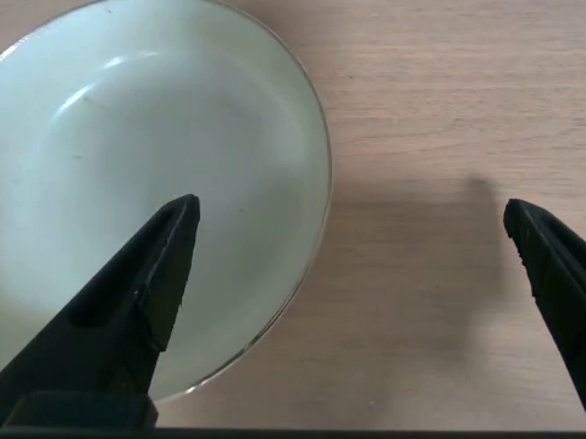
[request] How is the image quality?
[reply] The image is a little soft, but the main objects are easy to make out.
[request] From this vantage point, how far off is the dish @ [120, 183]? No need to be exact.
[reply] approx. 0.17 m
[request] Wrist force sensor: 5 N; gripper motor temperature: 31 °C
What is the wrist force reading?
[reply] 5 N
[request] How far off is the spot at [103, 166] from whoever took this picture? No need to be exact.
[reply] approx. 0.18 m
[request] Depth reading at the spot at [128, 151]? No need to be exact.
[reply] approx. 0.18 m
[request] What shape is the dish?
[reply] It looks round, though part of it is out of view.
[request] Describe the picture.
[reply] A pale, glossy plate or shallow bowl sits on a wood-grain surface, with two black gripper fingers at the sides of the view.
